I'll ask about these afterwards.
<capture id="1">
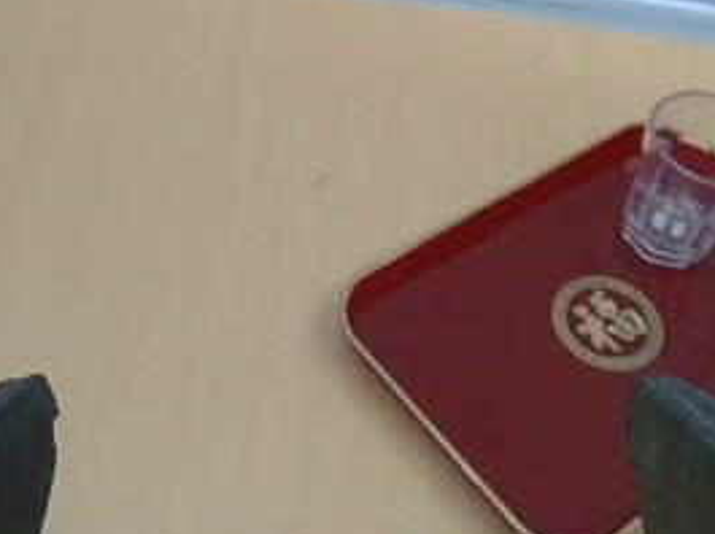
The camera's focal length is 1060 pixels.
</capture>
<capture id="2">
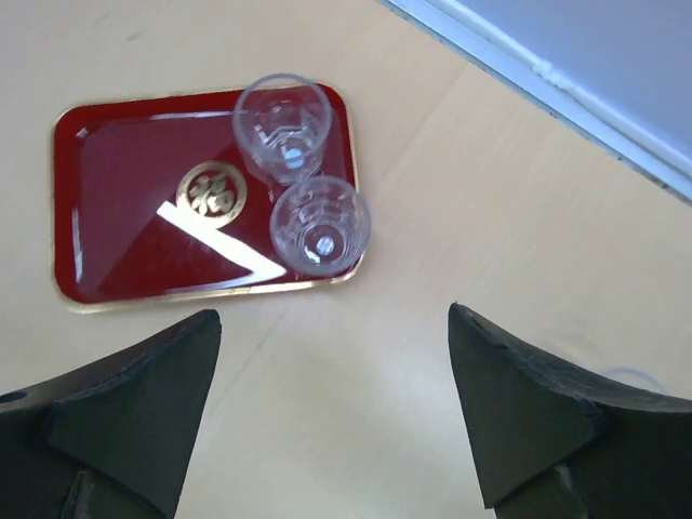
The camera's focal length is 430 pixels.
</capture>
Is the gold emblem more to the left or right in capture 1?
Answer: right
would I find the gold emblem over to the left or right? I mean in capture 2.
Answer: left
